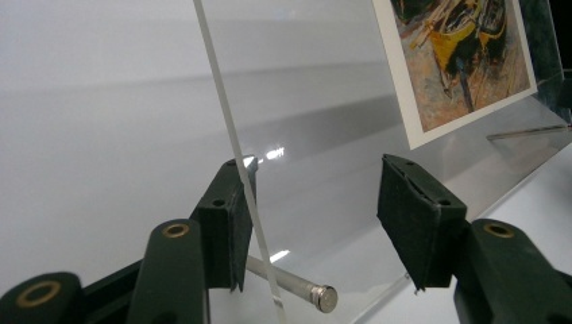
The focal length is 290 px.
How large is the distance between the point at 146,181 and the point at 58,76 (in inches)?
3.64

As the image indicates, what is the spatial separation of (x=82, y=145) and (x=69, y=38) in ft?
0.319

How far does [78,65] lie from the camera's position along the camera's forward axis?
0.186 meters

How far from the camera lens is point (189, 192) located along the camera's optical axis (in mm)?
157

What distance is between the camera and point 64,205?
0.431 feet

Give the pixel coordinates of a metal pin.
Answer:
[297, 286]

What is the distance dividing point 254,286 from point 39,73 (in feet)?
0.575

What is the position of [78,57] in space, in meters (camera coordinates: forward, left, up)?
(0.190, 0.135, 0.068)

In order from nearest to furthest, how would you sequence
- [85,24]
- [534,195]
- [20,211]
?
[20,211] → [85,24] → [534,195]

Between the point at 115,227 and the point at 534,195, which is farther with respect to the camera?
the point at 534,195

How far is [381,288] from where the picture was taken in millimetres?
161

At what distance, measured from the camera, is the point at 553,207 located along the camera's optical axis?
27.3cm

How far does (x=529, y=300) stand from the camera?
50 millimetres

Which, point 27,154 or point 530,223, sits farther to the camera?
point 530,223

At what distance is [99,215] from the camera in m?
0.134

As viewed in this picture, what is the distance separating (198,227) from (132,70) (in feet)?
0.568

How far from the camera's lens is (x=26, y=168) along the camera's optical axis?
5.36 inches

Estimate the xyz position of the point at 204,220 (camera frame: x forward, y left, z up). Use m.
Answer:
(0.074, 0.020, -0.015)
